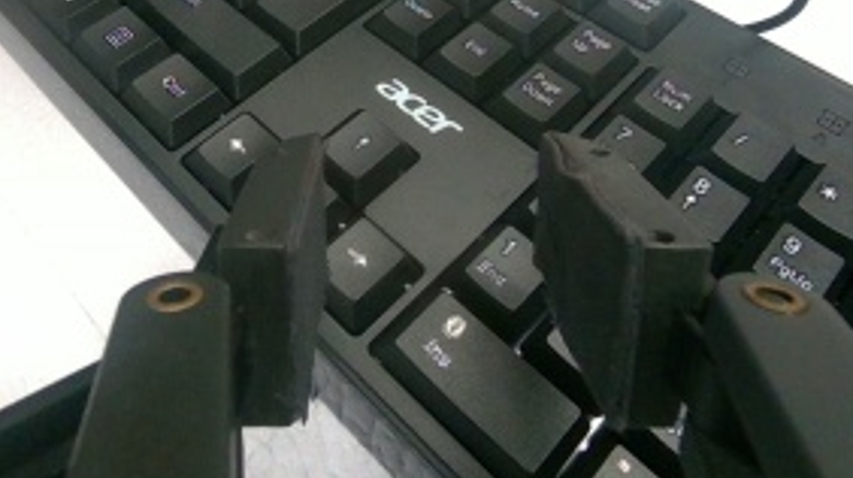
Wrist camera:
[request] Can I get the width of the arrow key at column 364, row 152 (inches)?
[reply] around 0.7 in
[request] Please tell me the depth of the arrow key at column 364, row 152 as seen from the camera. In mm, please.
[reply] around 141 mm
